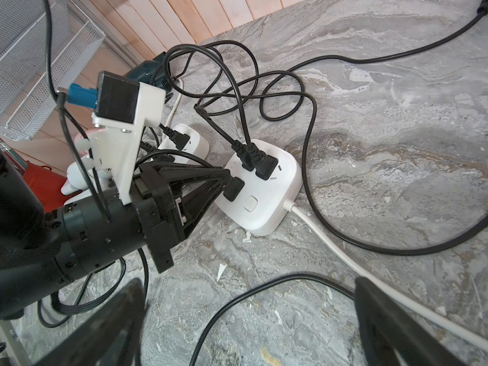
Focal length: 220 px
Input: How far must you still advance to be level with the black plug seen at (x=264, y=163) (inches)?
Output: about 6.8in
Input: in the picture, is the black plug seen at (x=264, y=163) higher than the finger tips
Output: yes
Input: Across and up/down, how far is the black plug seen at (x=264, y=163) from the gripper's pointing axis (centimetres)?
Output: right: 1.4cm, down: 2.9cm
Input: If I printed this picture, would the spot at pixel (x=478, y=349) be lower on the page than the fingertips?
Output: yes
